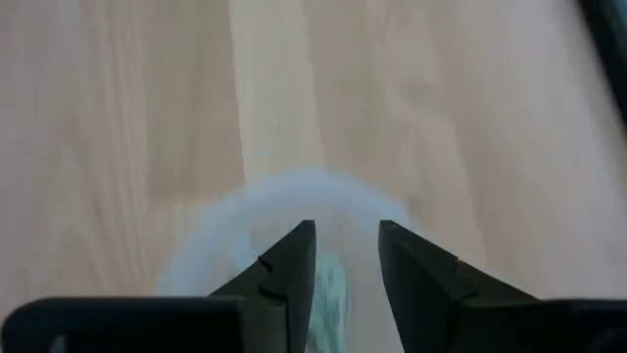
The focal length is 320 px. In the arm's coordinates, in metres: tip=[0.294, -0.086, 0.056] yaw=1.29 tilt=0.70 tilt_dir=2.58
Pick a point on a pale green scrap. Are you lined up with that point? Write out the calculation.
Pale green scrap: at (330, 285)
Where the gripper would land if lowered straight down: (305, 249)
Offset right in the picture: about 0.014 m
Offset up in the picture: about -0.019 m
Picture right, in the arm's axes = (cos(yaw), sin(yaw)) = (cos(1.29), sin(1.29)) = (0.277, 0.961)
Picture up, in the arm's axes = (-sin(yaw), cos(yaw)) = (-0.961, 0.277)
Move = offset right * picture right + offset up * picture up = 0.014 * (0.277, 0.961) + (-0.019) * (-0.961, 0.277) = (0.022, 0.008) m
Goal = tip + move = (0.294, -0.086) + (0.022, 0.008) = (0.316, -0.078) m
Distance to move = sqrt(0.022^2 + 0.008^2) = 0.023 m
Lined up (within 0.02 m)? 0.023 >= 0.02, so no
